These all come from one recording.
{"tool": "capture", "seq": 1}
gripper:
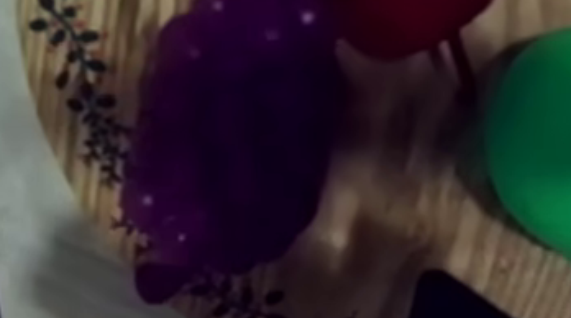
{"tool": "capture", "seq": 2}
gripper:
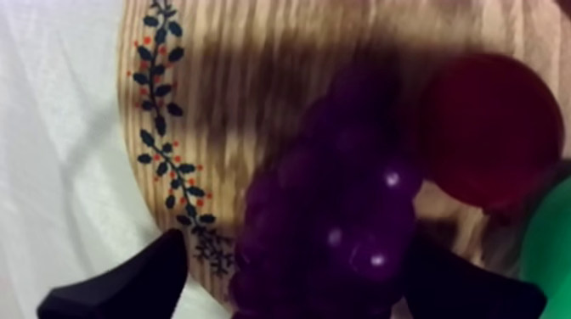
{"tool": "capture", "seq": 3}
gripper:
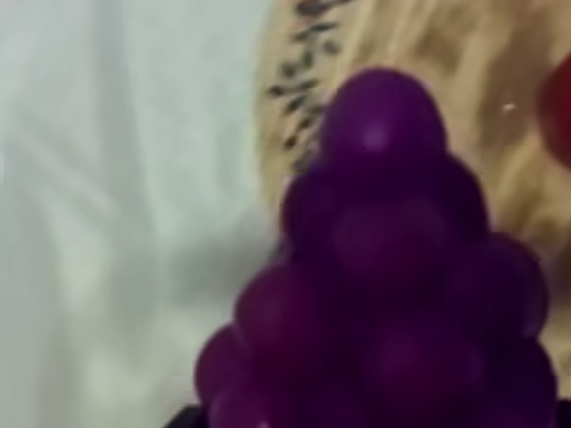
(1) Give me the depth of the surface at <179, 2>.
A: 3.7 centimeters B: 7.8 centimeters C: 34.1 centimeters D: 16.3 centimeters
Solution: C: 34.1 centimeters
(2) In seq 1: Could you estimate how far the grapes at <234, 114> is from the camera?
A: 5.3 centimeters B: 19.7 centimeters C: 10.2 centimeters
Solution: B: 19.7 centimeters
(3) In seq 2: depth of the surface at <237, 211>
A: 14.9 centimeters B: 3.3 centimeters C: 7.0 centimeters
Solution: A: 14.9 centimeters
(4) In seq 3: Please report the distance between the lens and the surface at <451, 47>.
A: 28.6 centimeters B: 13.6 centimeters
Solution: A: 28.6 centimeters
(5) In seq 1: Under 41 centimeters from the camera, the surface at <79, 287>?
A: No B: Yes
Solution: B: Yes
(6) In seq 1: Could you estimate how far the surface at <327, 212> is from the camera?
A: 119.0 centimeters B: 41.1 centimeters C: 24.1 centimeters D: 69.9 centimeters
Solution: C: 24.1 centimeters
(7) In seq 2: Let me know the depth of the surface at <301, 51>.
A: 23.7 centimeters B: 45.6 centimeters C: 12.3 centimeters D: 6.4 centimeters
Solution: C: 12.3 centimeters
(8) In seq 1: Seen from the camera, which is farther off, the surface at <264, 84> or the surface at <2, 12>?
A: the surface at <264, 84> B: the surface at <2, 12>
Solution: B: the surface at <2, 12>
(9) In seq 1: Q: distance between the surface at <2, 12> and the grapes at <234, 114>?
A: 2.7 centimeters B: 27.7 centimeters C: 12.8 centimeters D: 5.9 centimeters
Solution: C: 12.8 centimeters
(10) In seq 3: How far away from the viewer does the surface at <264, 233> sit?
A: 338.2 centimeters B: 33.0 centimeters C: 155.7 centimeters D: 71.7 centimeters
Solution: B: 33.0 centimeters
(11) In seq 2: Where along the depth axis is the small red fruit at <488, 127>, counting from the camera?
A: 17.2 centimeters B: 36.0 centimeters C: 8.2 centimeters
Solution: C: 8.2 centimeters
